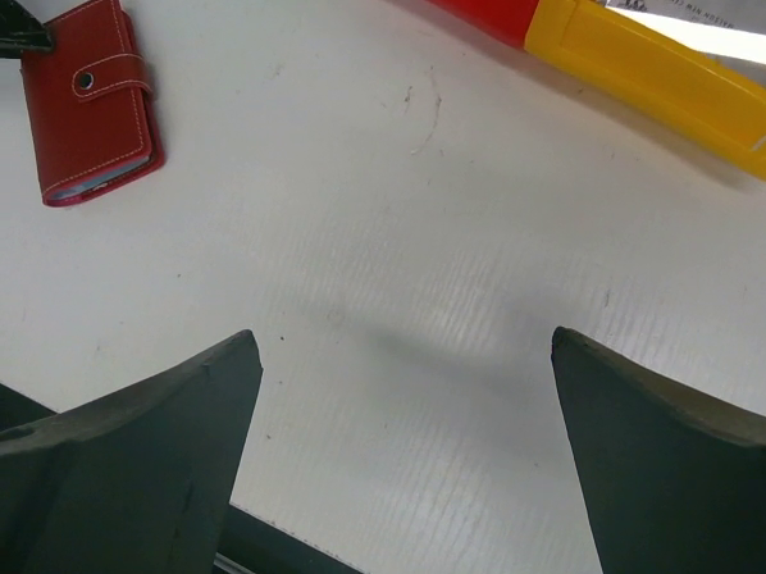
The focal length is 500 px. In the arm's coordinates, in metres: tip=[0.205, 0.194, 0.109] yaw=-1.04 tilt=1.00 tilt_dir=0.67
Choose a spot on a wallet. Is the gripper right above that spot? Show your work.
Wallet: at (95, 136)
Spot straight below the gripper: (451, 337)
Offset right in the image ≈ -0.192 m
Offset up in the image ≈ 0.111 m
Image right, in the arm's axes = (cos(yaw), sin(yaw)) = (cos(-1.04), sin(-1.04)) = (0.506, -0.862)
Image up, in the arm's axes = (-sin(yaw), cos(yaw)) = (0.862, 0.506)
Move = offset right × image right + offset up × image up = -0.192 × (0.506, -0.862) + 0.111 × (0.862, 0.506) = (-0.001, 0.222) m
Goal = tip + move = (0.205, 0.194) + (-0.001, 0.222) = (0.204, 0.416) m
Distance to move = √((-0.001)² + 0.222²) = 0.222 m
Lined up (within 0.02 m)? 0.222 ≥ 0.02, so no
